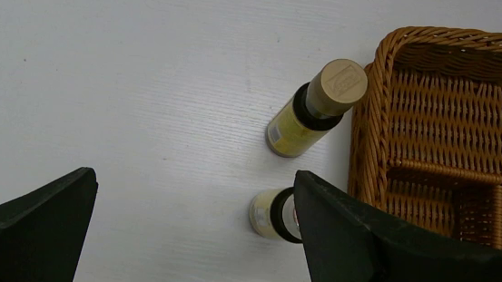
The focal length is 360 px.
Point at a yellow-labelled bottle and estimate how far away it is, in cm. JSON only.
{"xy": [316, 109], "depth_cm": 22.4}
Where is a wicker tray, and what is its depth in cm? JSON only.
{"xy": [451, 186], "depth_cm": 31.3}
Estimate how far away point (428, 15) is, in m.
0.376
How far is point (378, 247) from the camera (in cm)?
7.6
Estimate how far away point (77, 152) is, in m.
0.349
